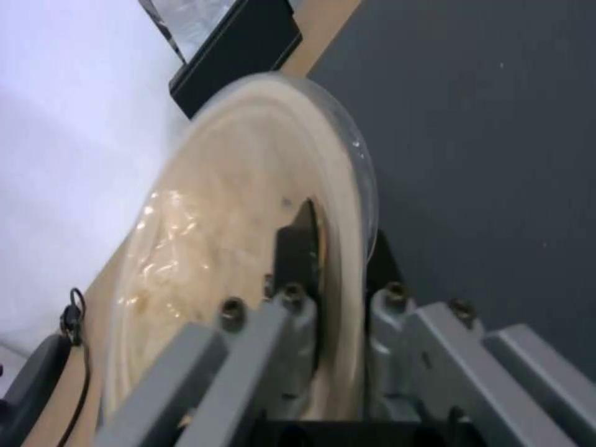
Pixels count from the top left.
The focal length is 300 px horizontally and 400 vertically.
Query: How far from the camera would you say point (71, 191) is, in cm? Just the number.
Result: 58.2
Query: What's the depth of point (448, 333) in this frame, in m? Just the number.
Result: 0.078
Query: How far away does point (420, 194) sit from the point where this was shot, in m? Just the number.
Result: 0.197
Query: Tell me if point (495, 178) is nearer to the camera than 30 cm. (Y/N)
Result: Y
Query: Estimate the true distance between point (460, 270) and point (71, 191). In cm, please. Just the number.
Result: 68.1
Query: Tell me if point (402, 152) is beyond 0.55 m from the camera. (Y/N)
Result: N
